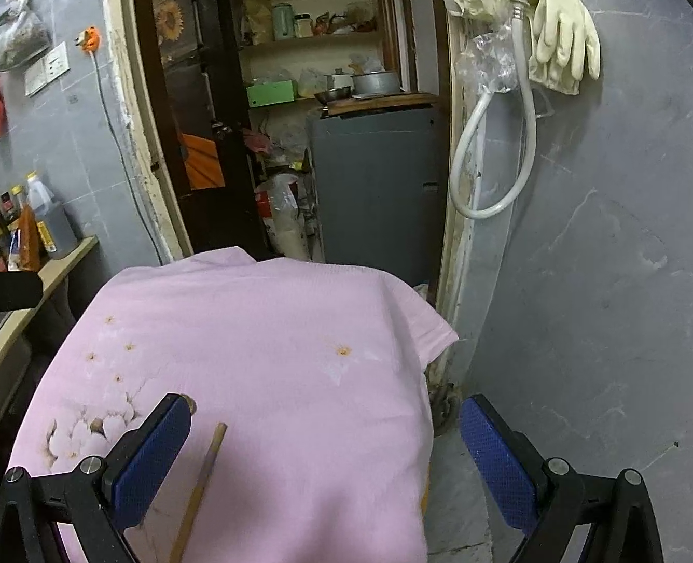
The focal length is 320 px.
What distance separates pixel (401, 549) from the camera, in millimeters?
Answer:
167 millimeters.
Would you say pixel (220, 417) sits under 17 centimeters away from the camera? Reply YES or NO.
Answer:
NO.
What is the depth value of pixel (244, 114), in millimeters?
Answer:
1440 millimeters.
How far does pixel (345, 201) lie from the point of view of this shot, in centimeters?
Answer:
103.8 centimeters.
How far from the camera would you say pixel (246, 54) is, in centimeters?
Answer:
146.0 centimeters.
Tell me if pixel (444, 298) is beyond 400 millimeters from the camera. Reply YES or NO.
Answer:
YES.
